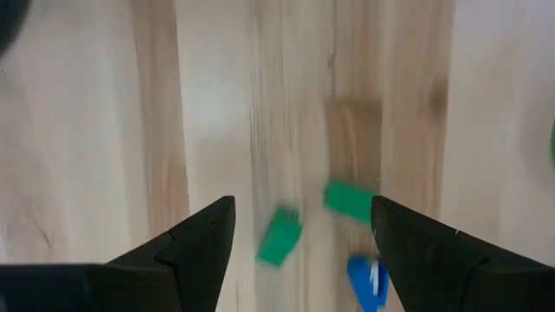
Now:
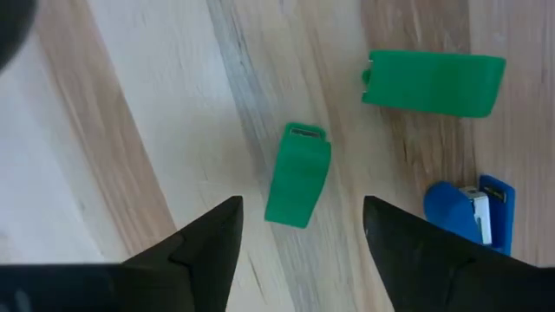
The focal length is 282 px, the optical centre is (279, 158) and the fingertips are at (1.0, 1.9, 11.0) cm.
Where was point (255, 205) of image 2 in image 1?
[249, 253]
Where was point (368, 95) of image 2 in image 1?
[325, 204]
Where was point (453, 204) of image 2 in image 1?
[360, 269]
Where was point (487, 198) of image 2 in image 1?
[377, 268]
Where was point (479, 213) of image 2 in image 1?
[372, 276]
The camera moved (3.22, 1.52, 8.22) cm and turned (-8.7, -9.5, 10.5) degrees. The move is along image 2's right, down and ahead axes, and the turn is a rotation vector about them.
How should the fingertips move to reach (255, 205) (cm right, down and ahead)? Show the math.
Same point in image 1: (249, 253)
Lens distortion: small
Corrected for the turn = (249, 253) rotated by (8.7, 9.5, -10.5) degrees = (309, 207)
Disparity in x = 309 − 255 = 54 px
Pixels from centre = 309 − 279 = 30 px
Depth = (focal length × move right − pixels from centre × move ahead) ÷ disparity = (282 × 3.22 − 30 × 8.22) ÷ 54 = (908.04 − 246.6) ÷ 54 = 661.44 ÷ 54 = 12.2 cm
Right of the camera = (x − centre x) × depth ÷ focal length = (255 − 279) × 12.2 ÷ 282 = -1.0 cm
Down from the camera = (y − centre y) × depth ÷ focal length = (205 − 158) × 12.2 ÷ 282 = 2.0 cm
Offset = (right, down, depth) − fingertips = (-1.0, 2.0, 12.2) − (1.0, 1.9, 11.0) = (-2.0, 0.1, 1.2) cm
If I closed now, would that point be between the fingertips? maybe
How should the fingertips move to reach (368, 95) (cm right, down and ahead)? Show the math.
Same point in image 1: (325, 204)
Lens distortion: small
Corrected for the turn = (325, 204) rotated by (8.7, 9.5, -10.5) degrees = (378, 148)
Disparity in y = 148 − 95 = 53 px
Pixels from centre = 148 − 158 = -10 px
Depth = (focal length × move down − pixels from centre × move ahead) ÷ disparity = (282 × 1.52 − (-10) × 8.22) ÷ 53 = (428.64 − (-82.2)) ÷ 53 = 510.84 ÷ 53 = 9.6 cm
Right of the camera = (x − centre x) × depth ÷ focal length = (368 − 279) × 9.6 ÷ 282 = 3.0 cm
Down from the camera = (y − centre y) × depth ÷ focal length = (95 − 158) × 9.6 ÷ 282 = -2.1 cm
Offset = (right, down, depth) − fingertips = (3.0, -2.1, 9.6) − (1.0, 1.9, 11.0) = (2.0, -4.0, -1.4) cm
If I closed now, would that point be between the fingertips? no
